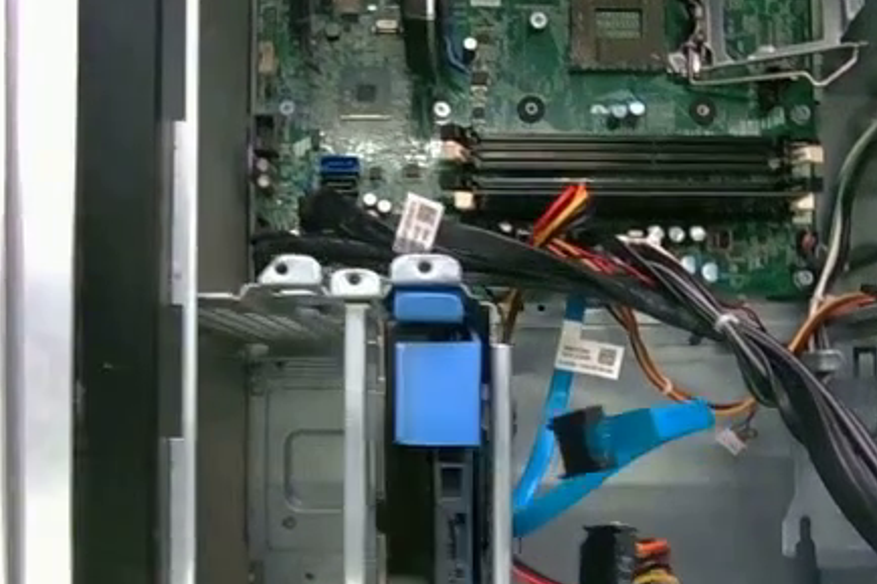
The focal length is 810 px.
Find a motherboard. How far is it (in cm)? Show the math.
Pixel: (471, 51)
Edges: (255, 93), (815, 93)
Apparent size = 815 - 255 = 560 px
Physical size: about 24.3 cm
Distance from the camera = focal length * physical size / apparent size = 810 * 24.3 / 560 = 35.1 cm
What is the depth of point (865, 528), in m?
0.23
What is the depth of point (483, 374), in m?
0.21
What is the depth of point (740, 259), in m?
0.35
